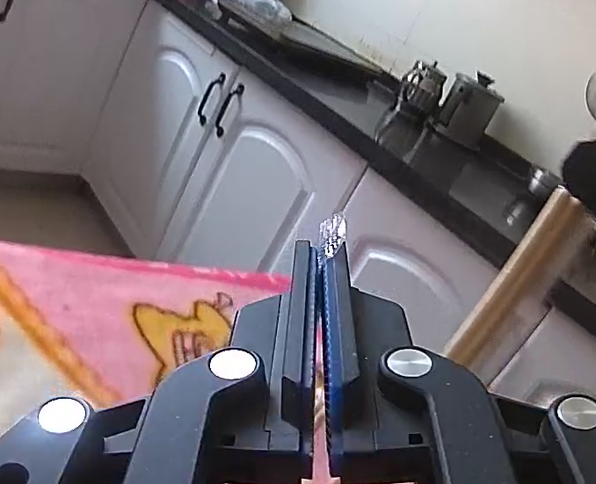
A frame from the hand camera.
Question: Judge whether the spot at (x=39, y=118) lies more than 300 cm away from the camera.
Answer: Nope

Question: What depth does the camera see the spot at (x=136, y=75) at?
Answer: 136.0 cm

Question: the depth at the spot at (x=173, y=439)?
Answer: 6.8 cm

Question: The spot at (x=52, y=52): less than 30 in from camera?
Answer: Nope

